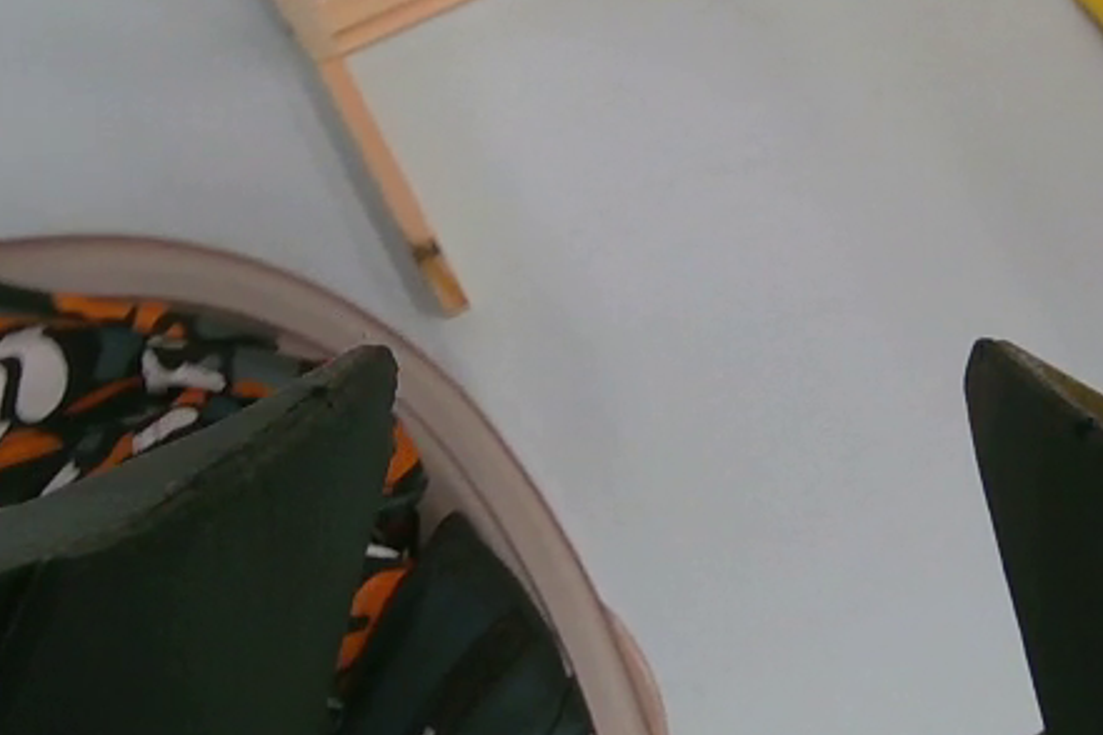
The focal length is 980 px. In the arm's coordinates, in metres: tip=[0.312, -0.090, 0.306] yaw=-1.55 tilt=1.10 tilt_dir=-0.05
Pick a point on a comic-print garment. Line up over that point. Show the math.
Comic-print garment: pixel (18, 393)
Spot straight below the gripper: (602, 423)
Offset right in the picture ≈ -0.211 m
Offset up in the picture ≈ 0.007 m
Picture right, in the arm's axes = (cos(yaw), sin(yaw)) = (cos(-1.55), sin(-1.55)) = (0.021, -1.000)
Picture up, in the arm's axes = (-sin(yaw), cos(yaw)) = (1.000, 0.021)
Move = offset right × picture right + offset up × picture up = -0.211 × (0.021, -1.000) + 0.007 × (1.000, 0.021) = (0.003, 0.211) m
Target = tip + move = (0.312, -0.090) + (0.003, 0.211) = (0.315, 0.121) m
Distance to move = √(0.003² + 0.211²) = 0.211 m
Lined up to begin with (within 0.02 m)? 0.211 ≥ 0.02, so no
